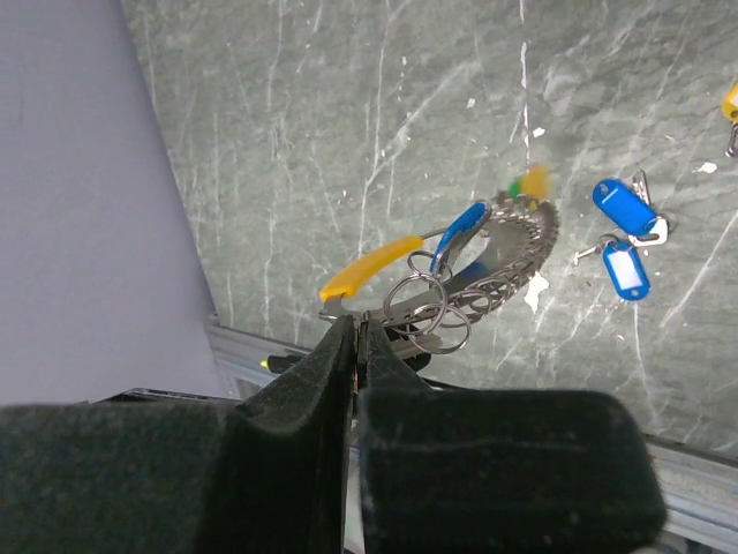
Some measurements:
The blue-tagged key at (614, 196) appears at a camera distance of 0.32 meters.
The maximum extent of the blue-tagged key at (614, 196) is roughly 0.05 meters.
